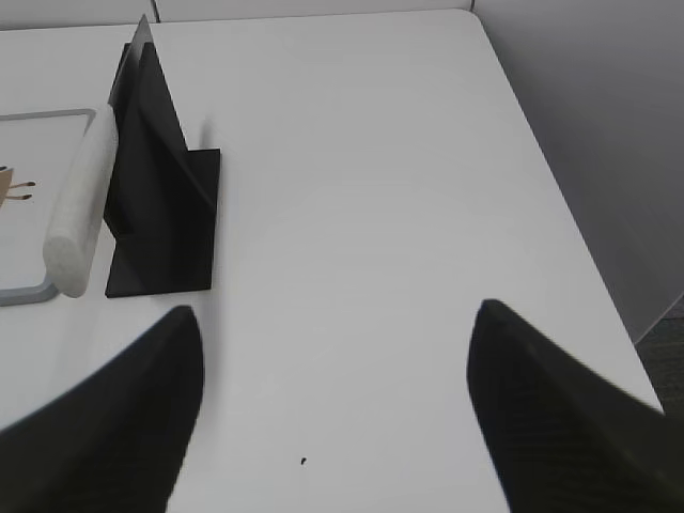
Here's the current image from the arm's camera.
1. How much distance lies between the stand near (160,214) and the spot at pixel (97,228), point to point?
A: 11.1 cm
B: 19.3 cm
A
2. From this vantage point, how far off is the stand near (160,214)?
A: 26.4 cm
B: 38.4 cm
B
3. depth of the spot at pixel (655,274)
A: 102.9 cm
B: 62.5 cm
B
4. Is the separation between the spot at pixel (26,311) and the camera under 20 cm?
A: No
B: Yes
A
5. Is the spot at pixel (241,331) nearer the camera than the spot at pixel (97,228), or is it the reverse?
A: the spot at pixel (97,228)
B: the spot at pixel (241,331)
A
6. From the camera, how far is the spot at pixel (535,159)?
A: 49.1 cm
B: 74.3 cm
A
